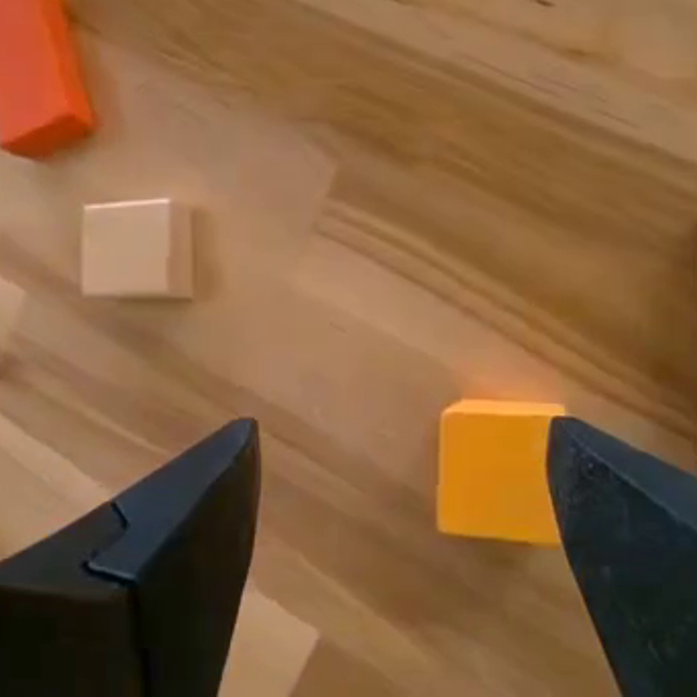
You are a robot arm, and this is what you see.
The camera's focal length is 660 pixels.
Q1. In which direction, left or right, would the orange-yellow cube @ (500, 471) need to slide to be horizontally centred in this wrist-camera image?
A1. left

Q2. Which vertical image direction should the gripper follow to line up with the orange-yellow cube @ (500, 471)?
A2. down

